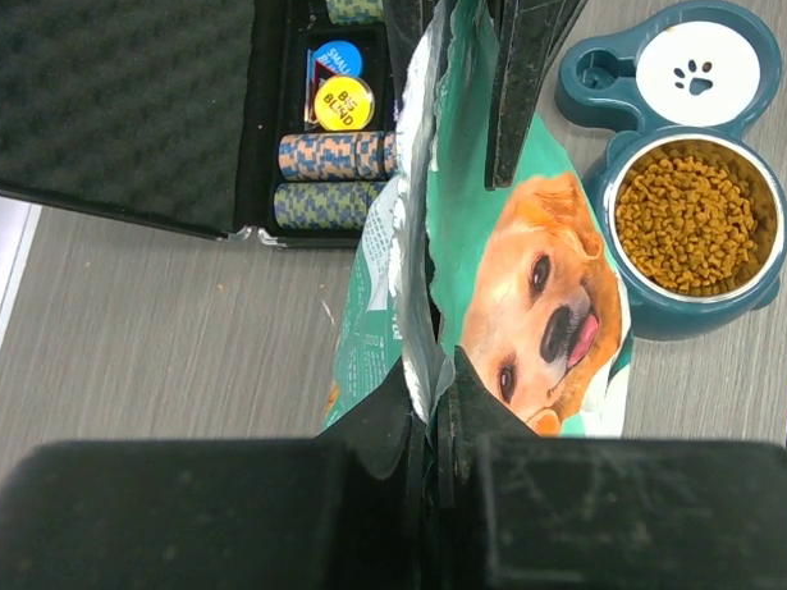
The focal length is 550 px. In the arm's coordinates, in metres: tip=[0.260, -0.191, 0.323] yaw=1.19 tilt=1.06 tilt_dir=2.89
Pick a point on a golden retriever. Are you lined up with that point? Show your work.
Golden retriever: pixel (541, 337)
Where the gripper would land if it went straight down: (517, 371)
Error right in the picture ~ 0.028 m
Error up in the picture ~ 0.007 m
Picture right, in the arm's axes = (cos(yaw), sin(yaw)) = (cos(1.19), sin(1.19)) = (0.372, 0.928)
Picture up, in the arm's axes = (-sin(yaw), cos(yaw)) = (-0.928, 0.372)
Move = error right * picture right + error up * picture up = 0.028 * (0.372, 0.928) + 0.007 * (-0.928, 0.372) = (0.004, 0.029) m
Target = tip + move = (0.260, -0.191) + (0.004, 0.029) = (0.264, -0.162) m
Distance to move = sqrt(0.004**2 + 0.029**2) = 0.029 m
Lined up (within 0.02 m)? 0.029 >= 0.02, so no
